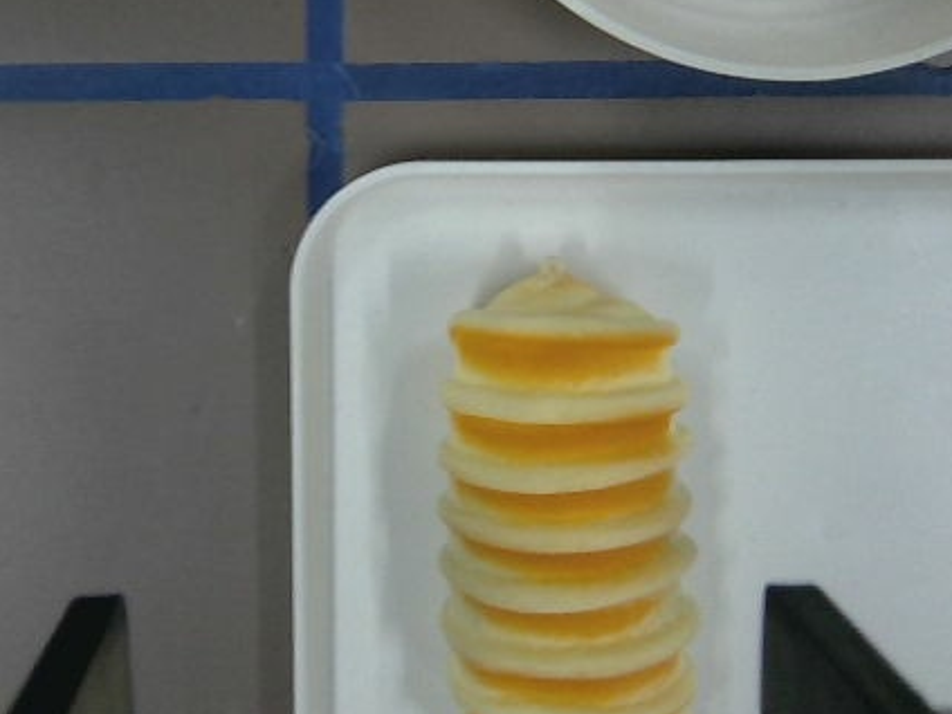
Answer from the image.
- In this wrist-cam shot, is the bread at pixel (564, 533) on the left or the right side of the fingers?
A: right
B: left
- A
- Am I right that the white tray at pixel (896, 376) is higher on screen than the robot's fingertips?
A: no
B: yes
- B
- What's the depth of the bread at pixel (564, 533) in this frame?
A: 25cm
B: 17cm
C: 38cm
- A
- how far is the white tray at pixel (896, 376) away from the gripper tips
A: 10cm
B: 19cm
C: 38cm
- B
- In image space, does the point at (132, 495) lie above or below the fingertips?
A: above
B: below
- A
